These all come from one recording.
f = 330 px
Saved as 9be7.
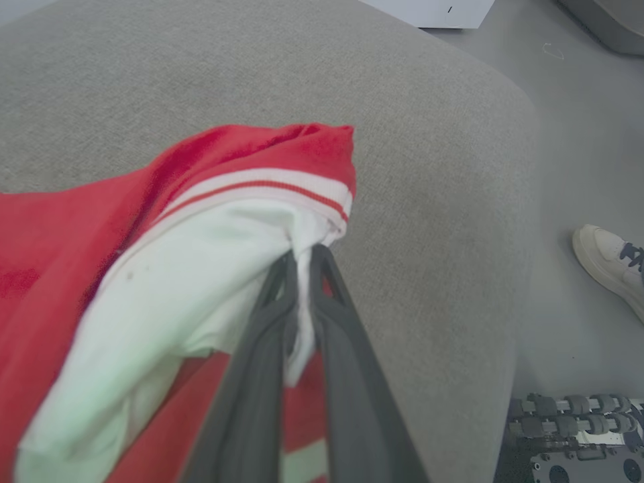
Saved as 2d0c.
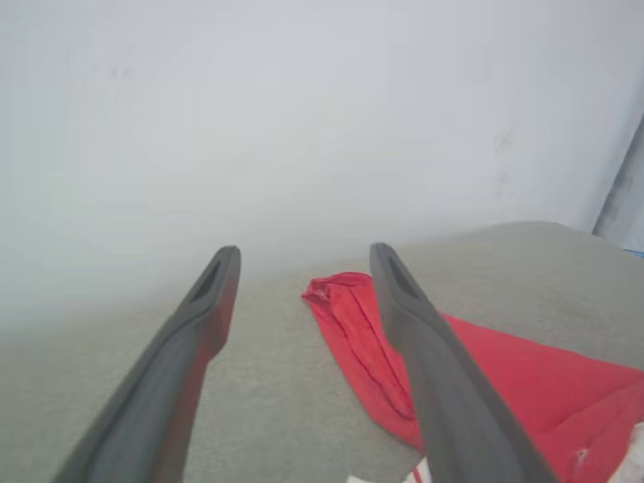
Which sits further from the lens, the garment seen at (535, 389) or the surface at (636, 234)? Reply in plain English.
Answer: The surface at (636, 234) is the farther one.
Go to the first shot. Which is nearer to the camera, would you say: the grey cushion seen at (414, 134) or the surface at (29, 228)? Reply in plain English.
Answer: The surface at (29, 228) is nearer the lens.
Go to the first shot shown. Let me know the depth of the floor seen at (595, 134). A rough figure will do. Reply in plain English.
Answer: I'd estimate 33 in.
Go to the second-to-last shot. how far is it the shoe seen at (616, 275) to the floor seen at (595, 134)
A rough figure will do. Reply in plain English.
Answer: Close to 18 in.
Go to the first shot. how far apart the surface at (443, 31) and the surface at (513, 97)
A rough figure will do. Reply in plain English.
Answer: Looks like 32 in.
